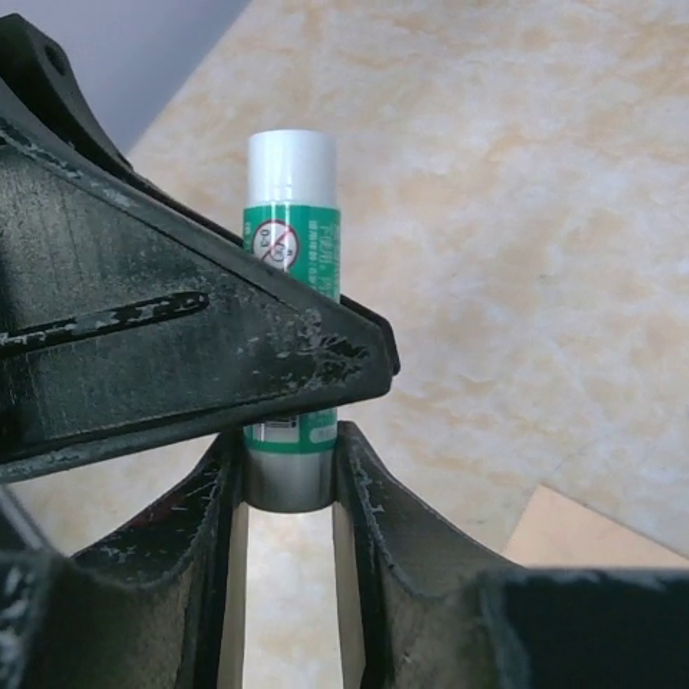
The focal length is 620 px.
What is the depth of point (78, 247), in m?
0.112
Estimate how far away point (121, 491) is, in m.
0.513
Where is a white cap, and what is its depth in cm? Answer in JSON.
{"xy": [293, 154], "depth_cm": 11.6}
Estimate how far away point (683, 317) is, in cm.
39.6
